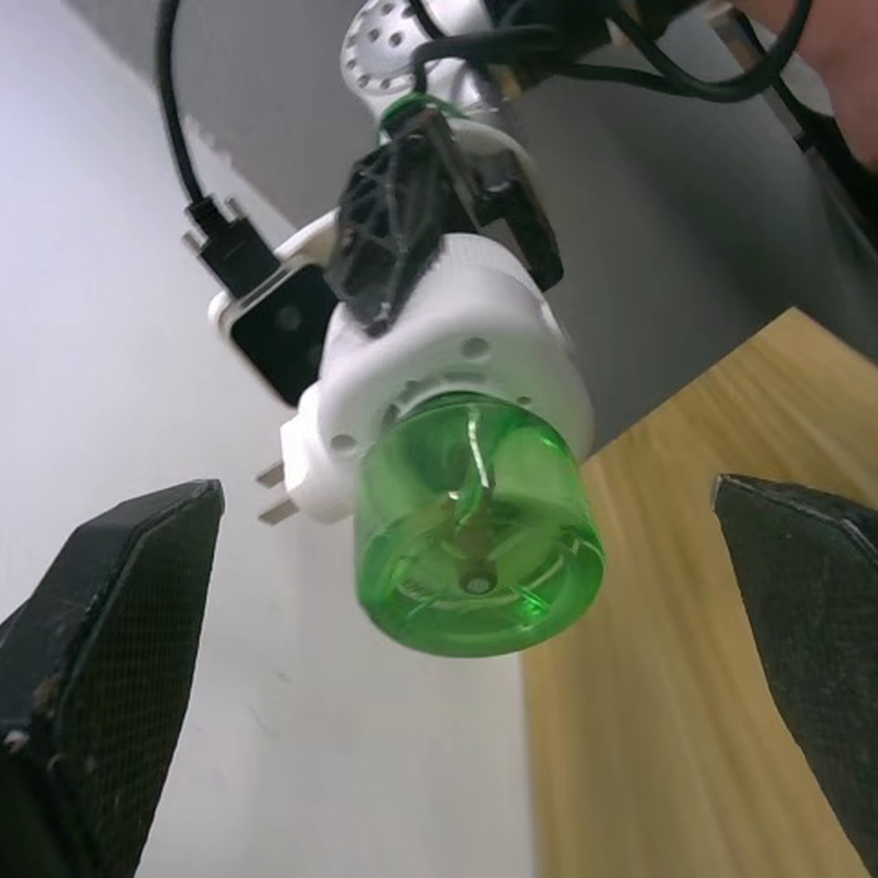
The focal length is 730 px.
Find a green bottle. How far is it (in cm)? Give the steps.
Position in the image: (478, 549)
Opposite edges: (480, 396), (480, 655)
Span in the image = 655 − 396 = 259 px
Physical span ≈ 4.5 cm
Depth = focal length × physical span ÷ span in the image = 730 × 4.5 ÷ 259 = 12.7 cm
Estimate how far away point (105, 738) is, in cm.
6.4
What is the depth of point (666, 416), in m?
0.594
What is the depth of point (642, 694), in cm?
41.7
